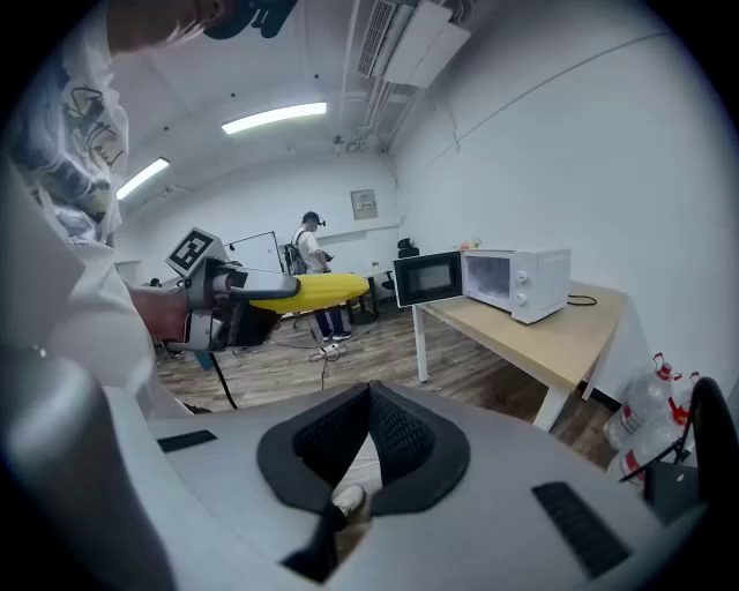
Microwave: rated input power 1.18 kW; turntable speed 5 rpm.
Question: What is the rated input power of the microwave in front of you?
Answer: 1.18 kW

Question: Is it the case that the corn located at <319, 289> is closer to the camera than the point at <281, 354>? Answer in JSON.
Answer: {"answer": true}

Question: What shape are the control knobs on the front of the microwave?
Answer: Round

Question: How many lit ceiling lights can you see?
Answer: Two

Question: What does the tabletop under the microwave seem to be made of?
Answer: Light wood

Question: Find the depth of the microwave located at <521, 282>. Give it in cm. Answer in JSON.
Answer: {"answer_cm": 46}

